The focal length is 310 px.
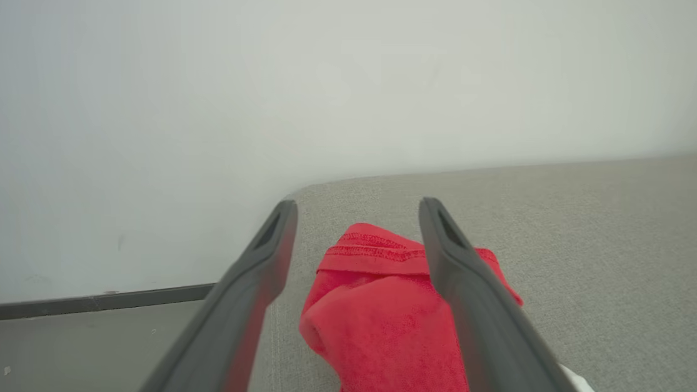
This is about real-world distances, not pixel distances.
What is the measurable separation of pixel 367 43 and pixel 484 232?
24.8 centimetres

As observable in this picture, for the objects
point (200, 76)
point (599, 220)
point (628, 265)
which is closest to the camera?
point (628, 265)

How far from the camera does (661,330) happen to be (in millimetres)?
207

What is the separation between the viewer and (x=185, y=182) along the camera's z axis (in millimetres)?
461

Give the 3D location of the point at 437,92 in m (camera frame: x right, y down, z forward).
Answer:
(0.113, -0.131, 0.403)

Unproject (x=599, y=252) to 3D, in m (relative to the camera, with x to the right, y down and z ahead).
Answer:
(0.229, 0.052, 0.276)

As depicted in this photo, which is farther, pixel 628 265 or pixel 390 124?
pixel 390 124

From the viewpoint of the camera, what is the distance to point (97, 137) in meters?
0.412

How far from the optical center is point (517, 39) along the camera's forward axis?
37.4 centimetres

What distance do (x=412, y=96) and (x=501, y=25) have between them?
0.121 metres

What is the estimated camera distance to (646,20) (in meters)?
0.365

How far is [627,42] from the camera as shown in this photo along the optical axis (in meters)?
0.378

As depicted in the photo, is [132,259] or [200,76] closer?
[200,76]

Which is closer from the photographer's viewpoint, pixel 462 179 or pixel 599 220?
pixel 599 220

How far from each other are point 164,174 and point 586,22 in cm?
57.9

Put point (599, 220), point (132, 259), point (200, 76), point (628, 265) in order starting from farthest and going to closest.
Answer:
point (132, 259) → point (200, 76) → point (599, 220) → point (628, 265)

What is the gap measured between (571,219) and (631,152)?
0.864ft

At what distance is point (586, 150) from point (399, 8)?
0.345 m

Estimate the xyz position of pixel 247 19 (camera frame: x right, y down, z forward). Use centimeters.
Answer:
(-11.1, -19.5, 35.0)

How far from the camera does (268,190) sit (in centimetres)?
47.8

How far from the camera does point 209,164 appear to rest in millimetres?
447

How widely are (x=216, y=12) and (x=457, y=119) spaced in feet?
1.040

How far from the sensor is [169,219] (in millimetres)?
497
